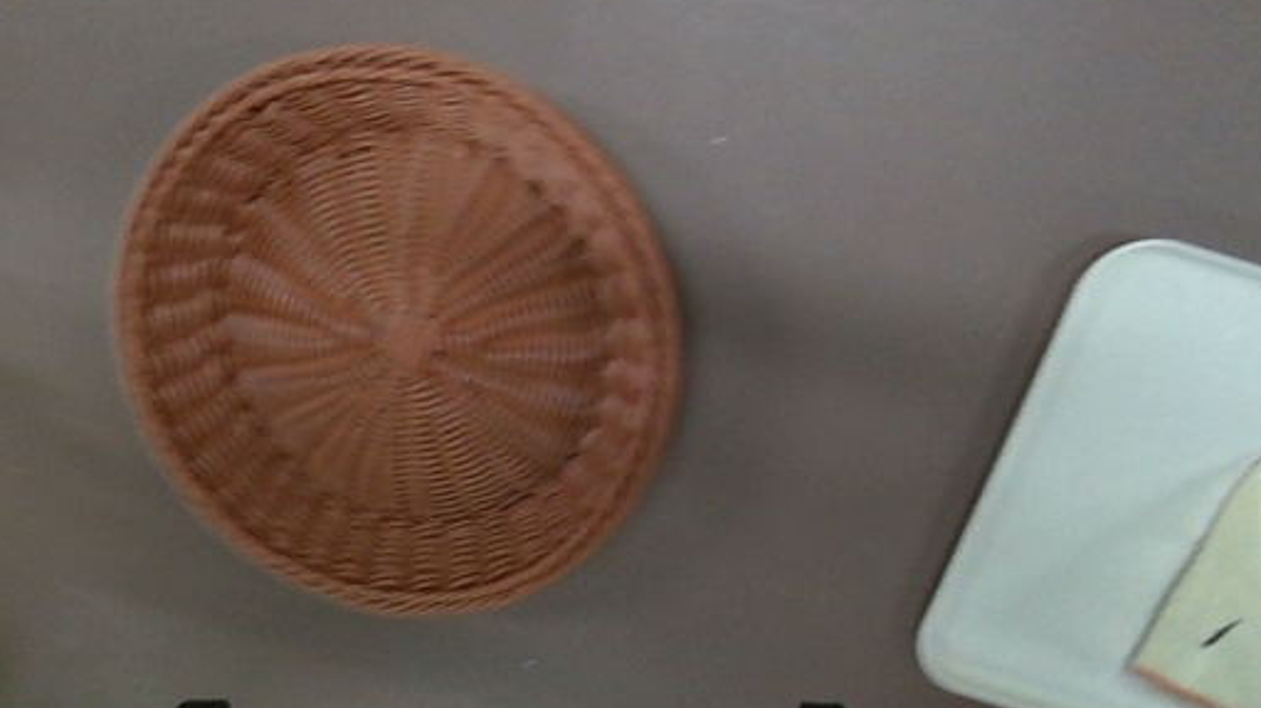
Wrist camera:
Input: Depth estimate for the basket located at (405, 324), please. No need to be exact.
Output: 52 centimeters.
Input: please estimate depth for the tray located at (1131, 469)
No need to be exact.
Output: Roughly 49 centimeters.
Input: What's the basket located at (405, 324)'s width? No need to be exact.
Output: It measures about 29 centimeters.
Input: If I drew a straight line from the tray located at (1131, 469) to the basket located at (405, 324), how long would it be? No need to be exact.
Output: Roughly 39 centimeters in a straight line.
